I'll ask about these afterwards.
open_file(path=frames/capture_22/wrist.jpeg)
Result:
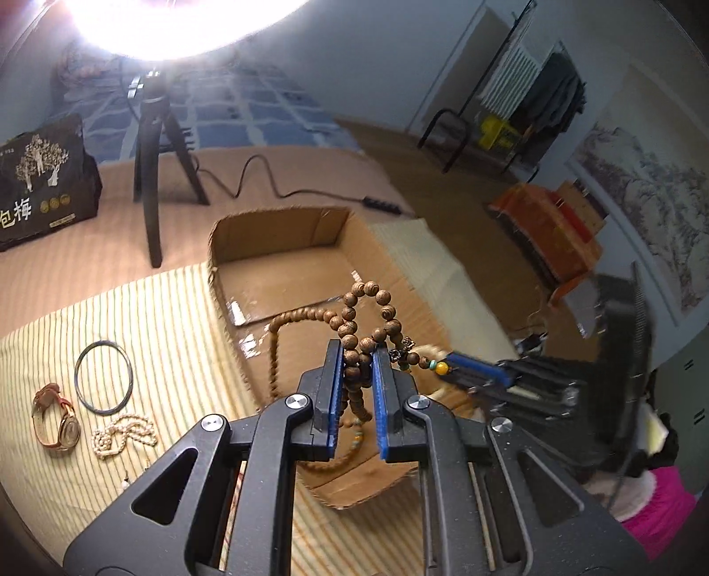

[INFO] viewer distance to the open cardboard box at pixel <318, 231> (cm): 31
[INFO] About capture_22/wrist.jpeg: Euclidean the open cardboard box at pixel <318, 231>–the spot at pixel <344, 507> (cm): 28
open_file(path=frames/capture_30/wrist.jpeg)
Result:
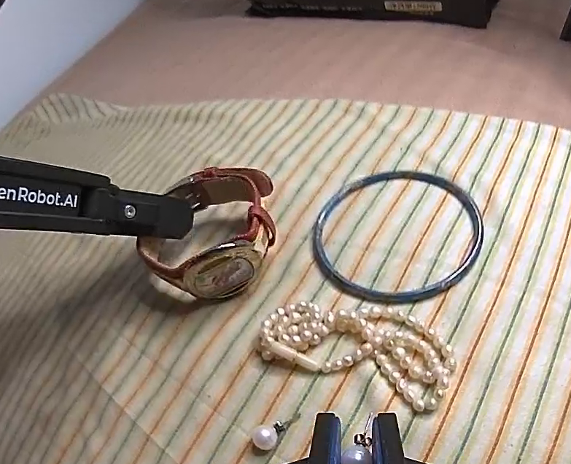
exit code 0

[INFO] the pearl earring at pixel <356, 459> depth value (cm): 11
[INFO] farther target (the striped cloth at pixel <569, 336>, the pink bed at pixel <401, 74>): pink bed
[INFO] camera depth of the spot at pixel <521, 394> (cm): 12
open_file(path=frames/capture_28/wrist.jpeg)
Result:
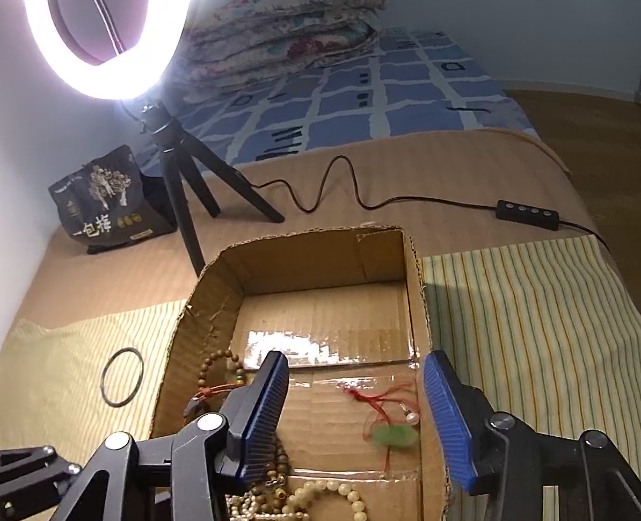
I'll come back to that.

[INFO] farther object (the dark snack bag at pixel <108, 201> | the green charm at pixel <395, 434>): dark snack bag
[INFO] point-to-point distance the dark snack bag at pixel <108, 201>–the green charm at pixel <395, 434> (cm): 48
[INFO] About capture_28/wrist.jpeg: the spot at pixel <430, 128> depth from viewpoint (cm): 47
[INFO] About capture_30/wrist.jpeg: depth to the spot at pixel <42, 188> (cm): 10
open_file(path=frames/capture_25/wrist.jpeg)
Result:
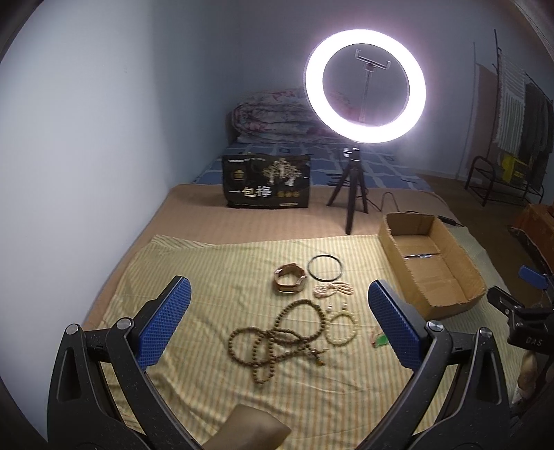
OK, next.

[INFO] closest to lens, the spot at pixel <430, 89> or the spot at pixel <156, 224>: spot at pixel <156, 224>
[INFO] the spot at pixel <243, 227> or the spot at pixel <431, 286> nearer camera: spot at pixel <431, 286>
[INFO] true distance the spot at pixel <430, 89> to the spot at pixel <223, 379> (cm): 216
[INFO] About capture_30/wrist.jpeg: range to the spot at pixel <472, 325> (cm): 14
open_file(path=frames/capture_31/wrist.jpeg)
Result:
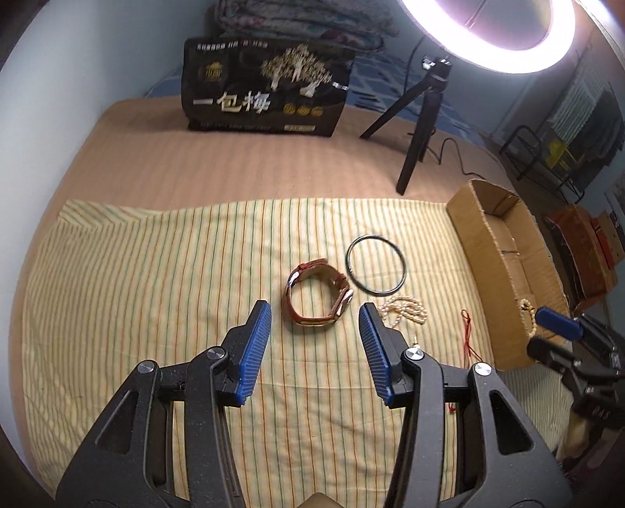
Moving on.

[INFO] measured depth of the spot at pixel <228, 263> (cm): 21
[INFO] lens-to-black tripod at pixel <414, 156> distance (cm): 30
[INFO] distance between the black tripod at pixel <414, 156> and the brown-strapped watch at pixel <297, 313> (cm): 26
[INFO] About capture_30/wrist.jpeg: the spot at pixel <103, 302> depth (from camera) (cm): 20
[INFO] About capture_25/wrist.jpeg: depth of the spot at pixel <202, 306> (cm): 33
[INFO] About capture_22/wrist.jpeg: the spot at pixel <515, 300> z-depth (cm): 107
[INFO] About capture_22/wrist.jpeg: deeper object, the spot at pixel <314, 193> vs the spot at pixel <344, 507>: spot at pixel <314, 193>
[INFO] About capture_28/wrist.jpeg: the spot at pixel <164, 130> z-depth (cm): 28
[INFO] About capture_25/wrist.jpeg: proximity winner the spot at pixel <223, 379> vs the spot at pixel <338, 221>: spot at pixel <223, 379>
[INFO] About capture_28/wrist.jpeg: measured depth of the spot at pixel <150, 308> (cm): 34
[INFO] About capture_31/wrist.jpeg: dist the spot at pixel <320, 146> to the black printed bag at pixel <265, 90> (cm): 12
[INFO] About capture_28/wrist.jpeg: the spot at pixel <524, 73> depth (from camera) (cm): 114
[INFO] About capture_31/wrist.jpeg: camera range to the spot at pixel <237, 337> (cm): 8
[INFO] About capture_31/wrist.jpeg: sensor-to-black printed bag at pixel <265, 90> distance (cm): 28
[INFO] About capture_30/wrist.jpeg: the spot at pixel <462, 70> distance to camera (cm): 26
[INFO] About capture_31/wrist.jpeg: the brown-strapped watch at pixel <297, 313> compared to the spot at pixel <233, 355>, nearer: spot at pixel <233, 355>
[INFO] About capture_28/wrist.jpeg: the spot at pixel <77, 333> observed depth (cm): 36
